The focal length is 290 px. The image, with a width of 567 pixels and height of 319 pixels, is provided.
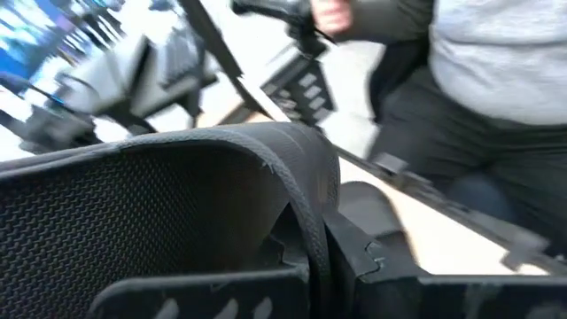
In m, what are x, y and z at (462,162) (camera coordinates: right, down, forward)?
(0.424, 0.000, 0.686)

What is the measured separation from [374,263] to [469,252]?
41.2 cm

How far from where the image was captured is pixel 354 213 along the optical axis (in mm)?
435

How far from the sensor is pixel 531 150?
0.613 meters

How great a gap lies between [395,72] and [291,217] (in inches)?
35.68

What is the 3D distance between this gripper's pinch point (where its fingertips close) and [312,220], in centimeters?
3.4

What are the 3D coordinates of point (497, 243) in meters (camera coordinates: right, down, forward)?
(0.283, 0.108, 0.380)

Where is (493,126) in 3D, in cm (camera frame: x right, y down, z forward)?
(48.5, -8.5, 66.3)

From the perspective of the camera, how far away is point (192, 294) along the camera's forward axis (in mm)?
35

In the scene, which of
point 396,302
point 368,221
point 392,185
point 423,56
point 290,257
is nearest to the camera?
point 396,302

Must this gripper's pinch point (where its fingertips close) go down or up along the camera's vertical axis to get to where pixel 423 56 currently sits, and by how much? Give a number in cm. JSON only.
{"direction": "up", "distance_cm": 33.6}

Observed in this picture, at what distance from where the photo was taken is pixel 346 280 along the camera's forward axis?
0.066 m

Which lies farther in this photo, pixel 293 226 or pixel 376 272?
pixel 293 226

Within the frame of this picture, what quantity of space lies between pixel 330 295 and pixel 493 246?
0.409 meters

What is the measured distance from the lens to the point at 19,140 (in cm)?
46.1

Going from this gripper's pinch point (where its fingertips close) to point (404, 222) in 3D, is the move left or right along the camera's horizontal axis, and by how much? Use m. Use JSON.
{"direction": "right", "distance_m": 0.176}

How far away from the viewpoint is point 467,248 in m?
0.391

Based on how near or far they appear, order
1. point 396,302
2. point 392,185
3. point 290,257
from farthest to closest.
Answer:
1. point 392,185
2. point 290,257
3. point 396,302

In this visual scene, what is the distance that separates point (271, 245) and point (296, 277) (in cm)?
3.6

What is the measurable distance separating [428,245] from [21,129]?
669 millimetres

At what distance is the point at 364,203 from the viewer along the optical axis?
0.439 metres

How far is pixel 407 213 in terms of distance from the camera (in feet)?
1.495

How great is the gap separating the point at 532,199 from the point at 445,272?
343 millimetres

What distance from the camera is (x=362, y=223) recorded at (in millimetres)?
413

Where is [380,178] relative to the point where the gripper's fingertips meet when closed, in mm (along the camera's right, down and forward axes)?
(161, 10, 408)

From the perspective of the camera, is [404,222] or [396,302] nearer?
[396,302]

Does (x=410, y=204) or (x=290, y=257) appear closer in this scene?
(x=290, y=257)
